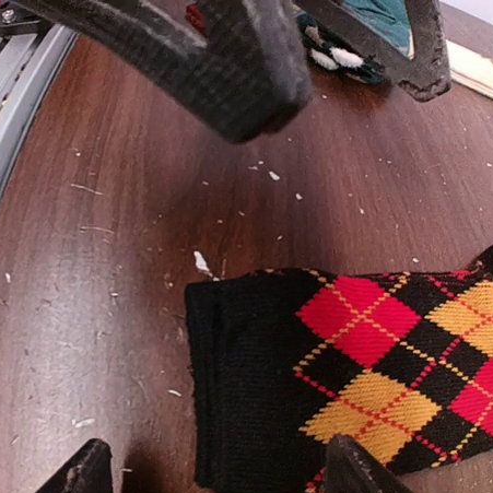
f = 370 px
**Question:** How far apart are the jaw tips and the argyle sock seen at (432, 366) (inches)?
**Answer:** Roughly 3.5 in.

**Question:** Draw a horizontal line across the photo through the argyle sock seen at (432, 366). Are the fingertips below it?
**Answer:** Yes.

